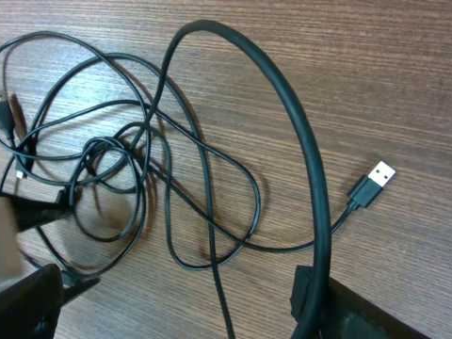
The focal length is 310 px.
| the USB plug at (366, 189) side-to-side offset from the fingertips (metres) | right 0.115 |
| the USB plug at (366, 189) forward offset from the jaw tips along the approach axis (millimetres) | 96 |
